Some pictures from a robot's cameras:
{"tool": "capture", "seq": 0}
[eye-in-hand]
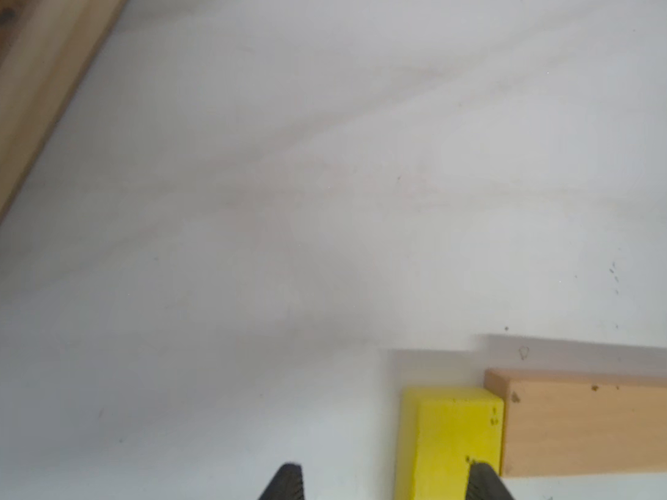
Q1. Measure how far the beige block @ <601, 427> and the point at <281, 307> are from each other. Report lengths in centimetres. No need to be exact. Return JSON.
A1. {"estimate_cm": 11}

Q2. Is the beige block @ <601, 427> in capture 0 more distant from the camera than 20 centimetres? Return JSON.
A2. {"estimate": false}

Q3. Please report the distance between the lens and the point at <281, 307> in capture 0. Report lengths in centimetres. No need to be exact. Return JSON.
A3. {"estimate_cm": 12}

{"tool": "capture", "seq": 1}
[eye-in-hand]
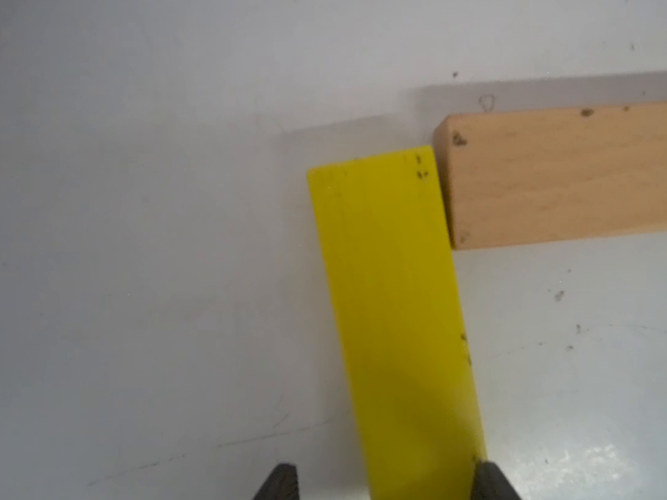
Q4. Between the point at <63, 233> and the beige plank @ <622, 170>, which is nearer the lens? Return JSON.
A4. {"estimate": "beige plank @ <622, 170>"}

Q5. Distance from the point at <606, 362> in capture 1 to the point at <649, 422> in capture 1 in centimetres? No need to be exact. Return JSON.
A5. {"estimate_cm": 2}

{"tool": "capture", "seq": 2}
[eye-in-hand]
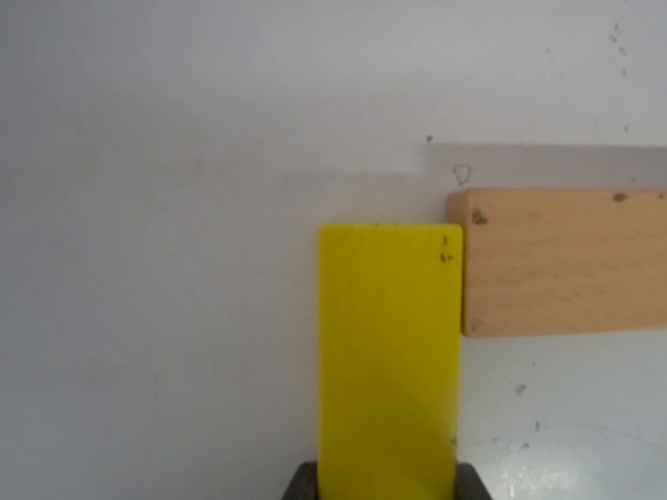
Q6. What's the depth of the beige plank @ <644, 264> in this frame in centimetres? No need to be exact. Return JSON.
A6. {"estimate_cm": 8}

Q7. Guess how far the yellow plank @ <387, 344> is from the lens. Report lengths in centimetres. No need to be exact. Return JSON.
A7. {"estimate_cm": 8}

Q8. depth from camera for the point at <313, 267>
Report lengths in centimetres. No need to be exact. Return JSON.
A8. {"estimate_cm": 9}

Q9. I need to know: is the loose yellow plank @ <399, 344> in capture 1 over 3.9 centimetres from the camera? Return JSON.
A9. {"estimate": true}

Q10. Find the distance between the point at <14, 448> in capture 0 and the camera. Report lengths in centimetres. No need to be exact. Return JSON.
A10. {"estimate_cm": 11}

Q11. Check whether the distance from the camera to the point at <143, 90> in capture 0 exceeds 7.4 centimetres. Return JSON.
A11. {"estimate": true}

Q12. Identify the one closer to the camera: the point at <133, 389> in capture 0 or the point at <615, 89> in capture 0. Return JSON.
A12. {"estimate": "point at <133, 389> in capture 0"}

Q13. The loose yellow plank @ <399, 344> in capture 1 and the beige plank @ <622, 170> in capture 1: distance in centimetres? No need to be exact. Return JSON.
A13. {"estimate_cm": 6}

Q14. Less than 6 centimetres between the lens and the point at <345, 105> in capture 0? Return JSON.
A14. {"estimate": false}

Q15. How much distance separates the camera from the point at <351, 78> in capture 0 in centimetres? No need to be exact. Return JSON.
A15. {"estimate_cm": 13}

